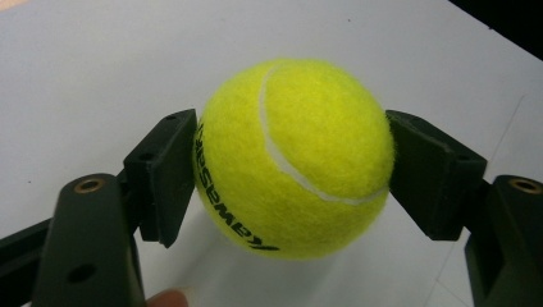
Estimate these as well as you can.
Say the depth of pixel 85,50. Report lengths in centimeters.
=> Estimated at 17.2 centimeters.
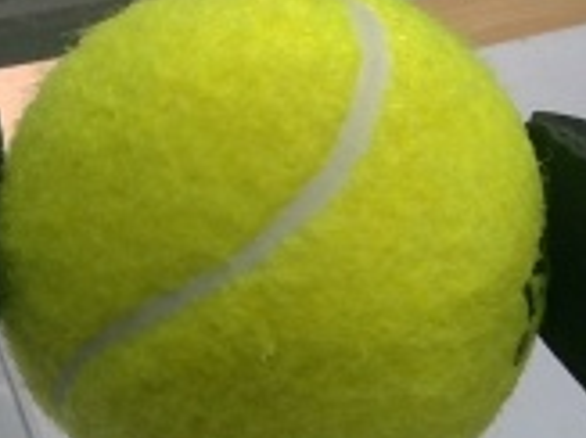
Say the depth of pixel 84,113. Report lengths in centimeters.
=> Estimated at 8.7 centimeters.
